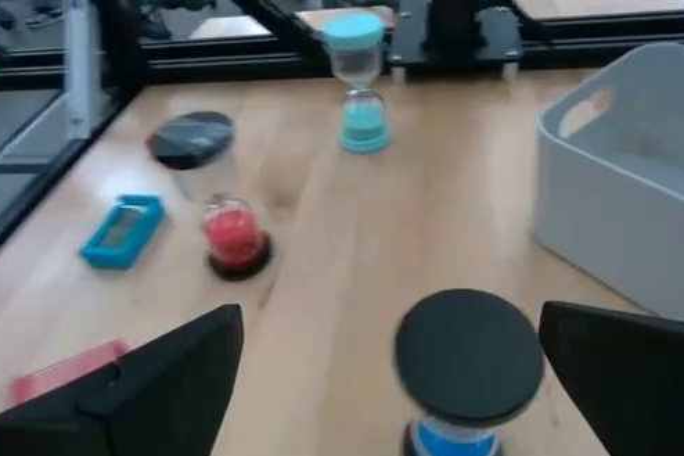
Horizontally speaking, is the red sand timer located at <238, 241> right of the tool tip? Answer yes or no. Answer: No
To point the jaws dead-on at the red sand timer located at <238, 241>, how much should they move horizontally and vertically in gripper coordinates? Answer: Left: 8.4 cm; down: 4.1 cm
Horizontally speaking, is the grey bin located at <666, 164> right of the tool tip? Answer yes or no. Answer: Yes
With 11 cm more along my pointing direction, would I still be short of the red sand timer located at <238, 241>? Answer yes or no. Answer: Yes
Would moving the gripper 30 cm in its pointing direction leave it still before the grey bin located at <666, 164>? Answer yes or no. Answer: No
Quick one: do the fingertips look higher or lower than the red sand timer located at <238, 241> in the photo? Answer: Lower
